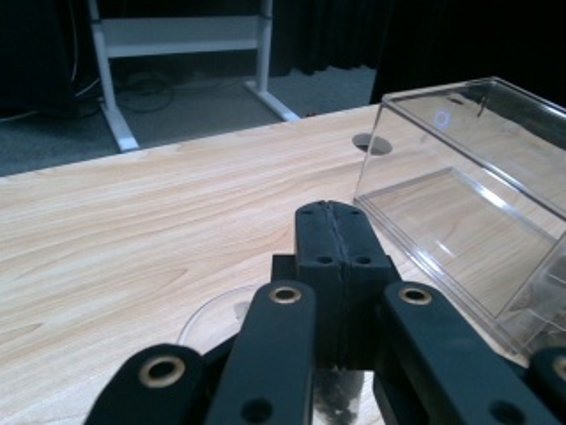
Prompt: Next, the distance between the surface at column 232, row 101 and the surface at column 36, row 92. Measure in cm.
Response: 81.0 cm

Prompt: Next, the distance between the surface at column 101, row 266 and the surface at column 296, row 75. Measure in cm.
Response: 220.2 cm

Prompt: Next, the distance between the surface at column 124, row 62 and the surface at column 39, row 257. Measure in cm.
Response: 185.8 cm

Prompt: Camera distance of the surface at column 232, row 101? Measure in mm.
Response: 1871 mm

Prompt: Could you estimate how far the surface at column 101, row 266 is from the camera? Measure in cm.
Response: 28.6 cm

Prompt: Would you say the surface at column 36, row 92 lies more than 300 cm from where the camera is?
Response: no

